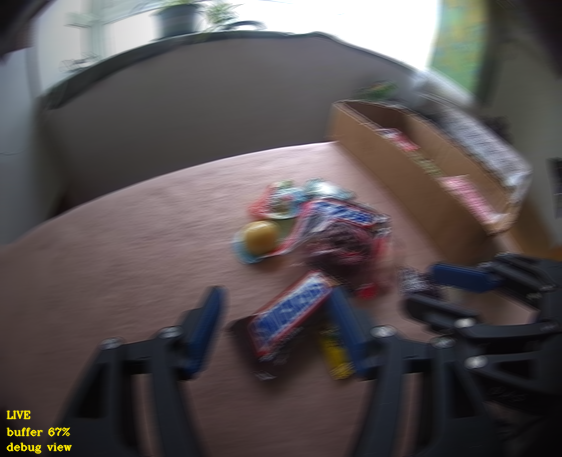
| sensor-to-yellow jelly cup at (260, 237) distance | 6.1 inches |
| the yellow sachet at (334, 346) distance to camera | 4.5 inches |
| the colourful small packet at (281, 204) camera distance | 6.9 inches |
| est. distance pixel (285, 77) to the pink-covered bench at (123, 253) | 26.5 inches |
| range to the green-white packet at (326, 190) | 8.3 inches |
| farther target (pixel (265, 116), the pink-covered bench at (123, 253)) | pixel (265, 116) |
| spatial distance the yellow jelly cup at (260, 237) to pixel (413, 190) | 6.1 inches |
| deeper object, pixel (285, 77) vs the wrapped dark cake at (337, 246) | pixel (285, 77) |
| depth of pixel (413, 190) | 7.1 inches |
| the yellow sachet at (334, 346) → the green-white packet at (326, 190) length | 5.8 inches |
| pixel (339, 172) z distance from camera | 9.5 inches |
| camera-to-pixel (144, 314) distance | 4.8 inches |
